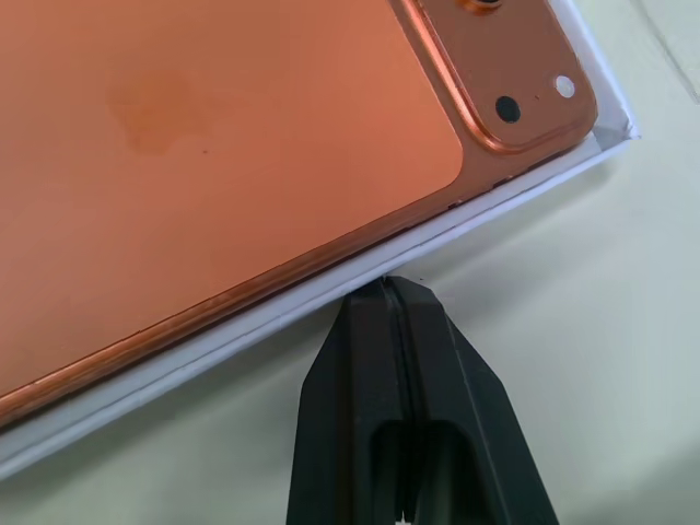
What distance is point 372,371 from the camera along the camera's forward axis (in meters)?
0.06

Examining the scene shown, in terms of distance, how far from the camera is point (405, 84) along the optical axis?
8.9 centimetres

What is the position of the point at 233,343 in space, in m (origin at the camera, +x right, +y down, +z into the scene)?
(-0.020, 0.015, 0.078)

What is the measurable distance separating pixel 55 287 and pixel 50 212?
0.01m

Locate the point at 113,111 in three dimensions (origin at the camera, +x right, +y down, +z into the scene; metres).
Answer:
(-0.042, -0.028, 0.078)

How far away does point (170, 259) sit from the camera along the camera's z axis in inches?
2.95

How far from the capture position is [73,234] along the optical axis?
0.07 meters

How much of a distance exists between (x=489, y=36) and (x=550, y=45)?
0.051 ft

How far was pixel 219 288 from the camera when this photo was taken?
0.248ft

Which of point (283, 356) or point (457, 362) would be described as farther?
point (283, 356)

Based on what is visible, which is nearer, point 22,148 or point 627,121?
point 22,148

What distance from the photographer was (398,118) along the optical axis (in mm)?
88

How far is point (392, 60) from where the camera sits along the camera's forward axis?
8.9cm

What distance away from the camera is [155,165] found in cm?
7.8

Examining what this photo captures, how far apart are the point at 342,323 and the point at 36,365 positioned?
0.163 feet

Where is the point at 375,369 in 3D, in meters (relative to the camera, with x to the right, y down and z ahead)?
(0.005, 0.016, 0.063)

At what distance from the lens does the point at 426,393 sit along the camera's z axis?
0.06 meters

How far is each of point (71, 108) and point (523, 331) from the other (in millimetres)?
109

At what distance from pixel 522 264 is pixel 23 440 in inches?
4.39

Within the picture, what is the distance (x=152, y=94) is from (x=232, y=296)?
1.61 inches
